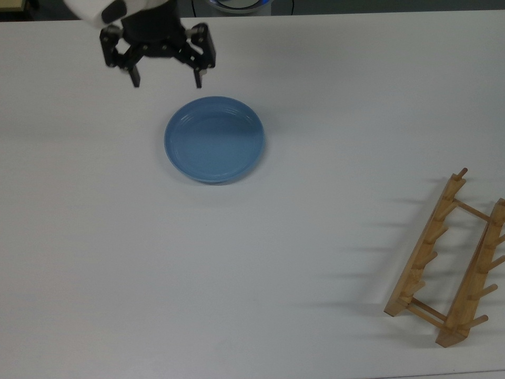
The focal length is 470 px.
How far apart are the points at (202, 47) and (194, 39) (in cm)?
1.4
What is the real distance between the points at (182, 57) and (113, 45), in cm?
9.1
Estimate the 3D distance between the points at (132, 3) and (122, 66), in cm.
15.2
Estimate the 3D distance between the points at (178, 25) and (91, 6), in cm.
12.2
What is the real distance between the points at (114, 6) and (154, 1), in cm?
4.6
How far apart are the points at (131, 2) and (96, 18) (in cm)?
4.3
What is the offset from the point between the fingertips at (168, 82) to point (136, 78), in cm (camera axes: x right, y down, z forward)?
-4.3, -0.2, -1.7
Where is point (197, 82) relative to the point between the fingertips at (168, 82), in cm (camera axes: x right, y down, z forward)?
4.6, 0.4, -1.6
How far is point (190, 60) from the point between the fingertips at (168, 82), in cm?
7.2
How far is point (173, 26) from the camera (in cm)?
59.2
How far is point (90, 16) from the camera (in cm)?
50.4
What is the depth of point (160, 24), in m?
0.57
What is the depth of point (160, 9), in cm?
55.8
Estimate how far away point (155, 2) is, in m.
0.54
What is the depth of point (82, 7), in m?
0.51
